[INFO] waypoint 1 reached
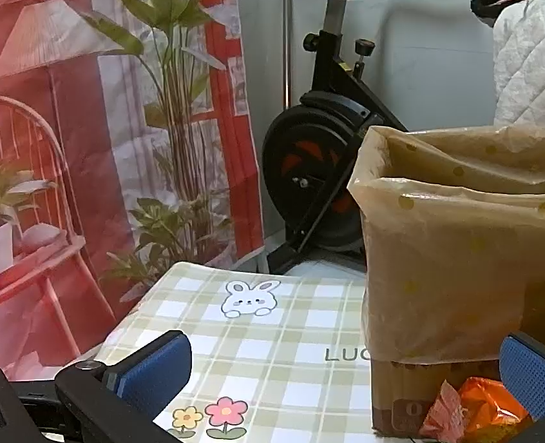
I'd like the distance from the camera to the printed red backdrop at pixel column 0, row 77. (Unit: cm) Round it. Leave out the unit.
75
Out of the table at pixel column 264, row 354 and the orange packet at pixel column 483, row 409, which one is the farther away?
table
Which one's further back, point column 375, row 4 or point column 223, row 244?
point column 375, row 4
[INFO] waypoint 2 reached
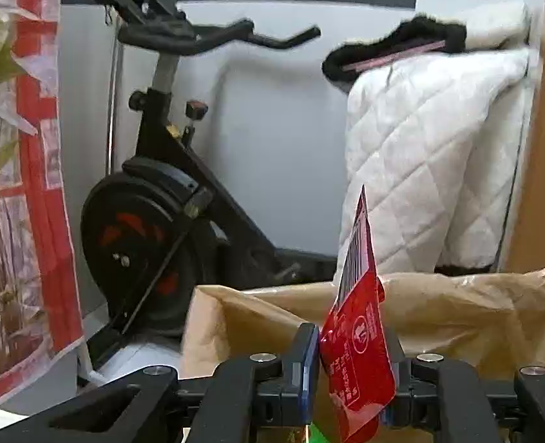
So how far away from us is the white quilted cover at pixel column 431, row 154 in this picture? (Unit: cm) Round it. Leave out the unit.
71
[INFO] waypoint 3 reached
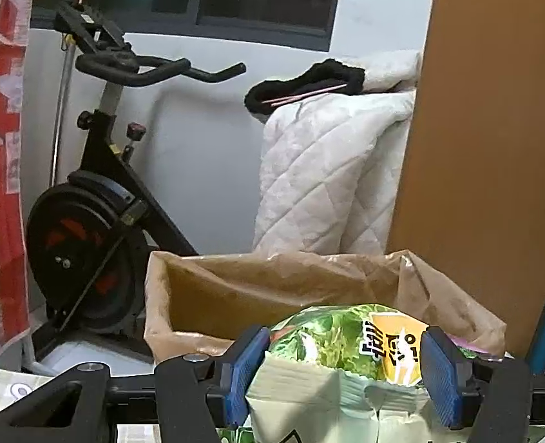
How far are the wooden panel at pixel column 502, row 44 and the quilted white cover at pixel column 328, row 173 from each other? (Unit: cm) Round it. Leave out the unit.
41
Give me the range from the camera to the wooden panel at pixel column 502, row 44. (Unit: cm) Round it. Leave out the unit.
67
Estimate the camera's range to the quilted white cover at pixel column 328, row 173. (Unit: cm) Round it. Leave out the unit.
93
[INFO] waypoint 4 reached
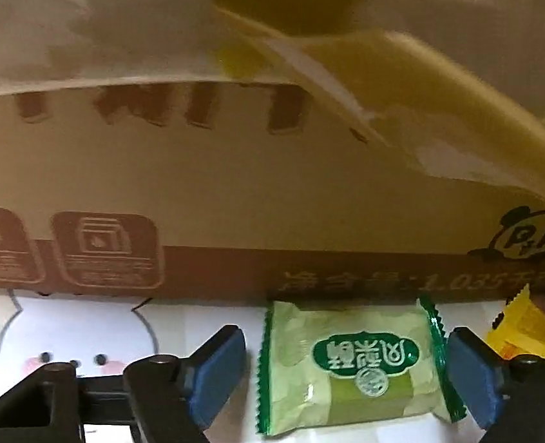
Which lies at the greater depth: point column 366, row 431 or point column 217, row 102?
point column 366, row 431
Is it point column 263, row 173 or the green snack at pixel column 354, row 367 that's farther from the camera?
green snack at pixel column 354, row 367
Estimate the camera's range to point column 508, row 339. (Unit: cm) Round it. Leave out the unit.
20
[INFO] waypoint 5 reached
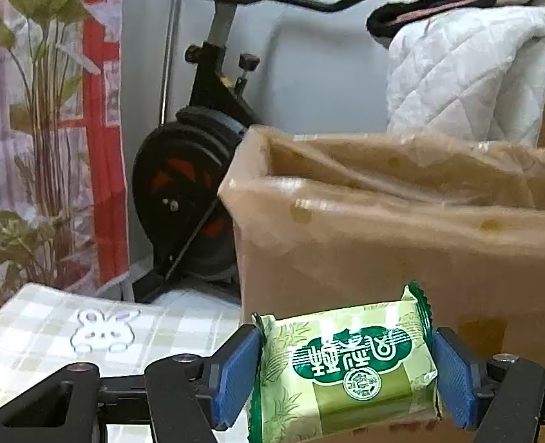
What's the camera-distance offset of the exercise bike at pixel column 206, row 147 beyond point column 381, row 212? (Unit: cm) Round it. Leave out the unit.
107
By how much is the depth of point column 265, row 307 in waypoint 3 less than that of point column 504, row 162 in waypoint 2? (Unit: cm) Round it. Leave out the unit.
20
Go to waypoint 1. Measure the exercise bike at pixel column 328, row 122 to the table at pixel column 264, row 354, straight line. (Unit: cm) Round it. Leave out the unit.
97
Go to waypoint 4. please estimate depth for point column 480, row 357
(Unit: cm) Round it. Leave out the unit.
10
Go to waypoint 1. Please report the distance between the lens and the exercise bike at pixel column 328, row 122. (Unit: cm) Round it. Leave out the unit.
137
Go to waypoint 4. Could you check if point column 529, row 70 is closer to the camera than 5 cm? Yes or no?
no
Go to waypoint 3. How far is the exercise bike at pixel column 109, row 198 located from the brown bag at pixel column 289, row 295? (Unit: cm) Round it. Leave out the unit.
93
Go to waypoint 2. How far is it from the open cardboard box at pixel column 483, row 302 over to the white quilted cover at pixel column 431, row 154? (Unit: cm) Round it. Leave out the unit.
42
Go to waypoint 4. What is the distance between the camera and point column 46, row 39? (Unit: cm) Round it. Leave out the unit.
9
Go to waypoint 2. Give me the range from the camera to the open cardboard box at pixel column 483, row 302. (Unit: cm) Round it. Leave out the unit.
33
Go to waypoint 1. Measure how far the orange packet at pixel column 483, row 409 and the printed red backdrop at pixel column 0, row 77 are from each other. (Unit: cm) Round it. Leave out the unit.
88
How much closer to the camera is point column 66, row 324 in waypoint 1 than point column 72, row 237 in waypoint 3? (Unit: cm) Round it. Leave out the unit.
43
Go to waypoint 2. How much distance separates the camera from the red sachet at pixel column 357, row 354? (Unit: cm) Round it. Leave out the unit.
11
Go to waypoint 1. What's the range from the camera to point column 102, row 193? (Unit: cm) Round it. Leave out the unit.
98
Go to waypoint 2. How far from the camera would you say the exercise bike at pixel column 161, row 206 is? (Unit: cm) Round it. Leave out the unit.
120
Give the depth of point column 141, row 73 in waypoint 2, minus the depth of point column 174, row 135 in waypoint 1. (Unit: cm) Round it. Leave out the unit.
46
